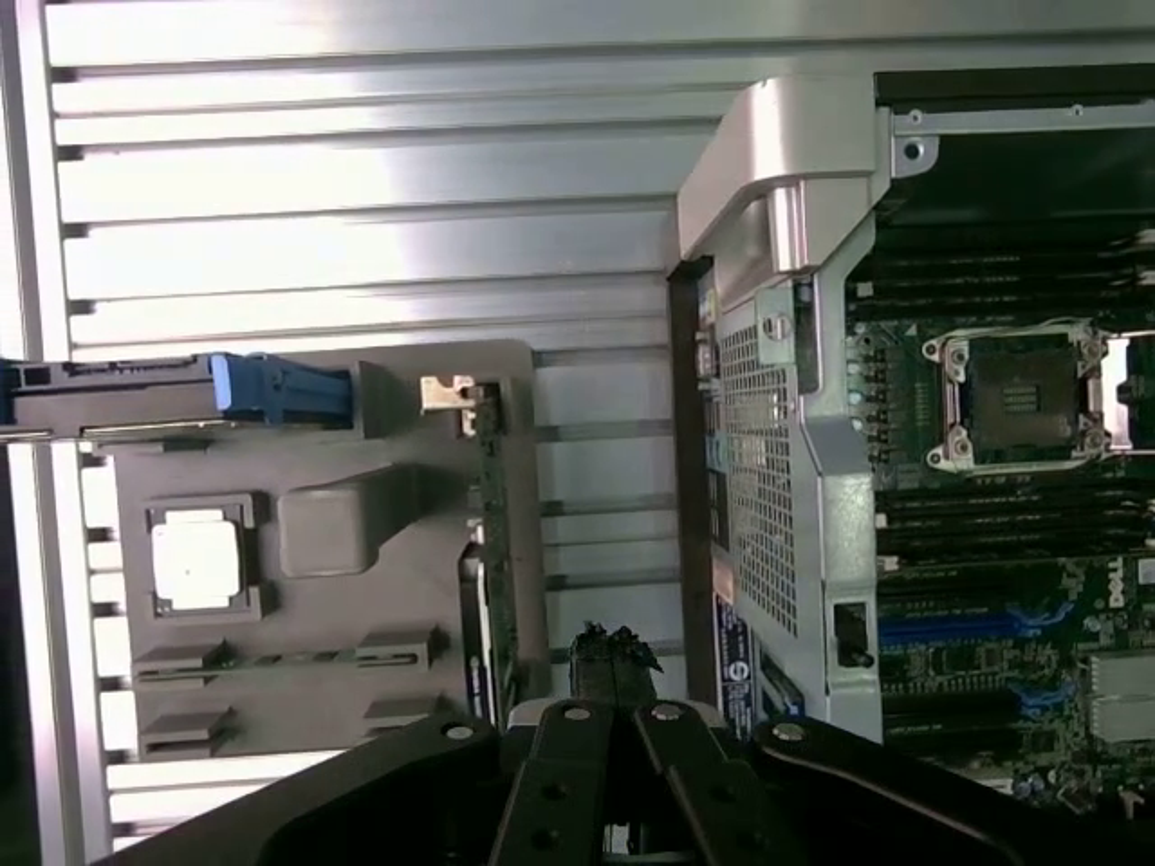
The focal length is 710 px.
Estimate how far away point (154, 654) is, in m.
0.357
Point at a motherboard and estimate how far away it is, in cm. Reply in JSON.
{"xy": [1000, 343], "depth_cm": 36.3}
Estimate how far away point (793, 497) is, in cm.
23.8
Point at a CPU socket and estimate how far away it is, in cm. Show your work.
Position in the image: (1020, 386)
Edge pixels: (942, 400), (1101, 395)
Size in pixels = √((1101 - 942)² + (400 - 395)²) = 159 px
Real size ≈ 8.2 cm
Depth = focal length · real size / size in pixels = 710 · 8.2 / 159 = 36.6 cm
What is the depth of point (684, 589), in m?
0.367
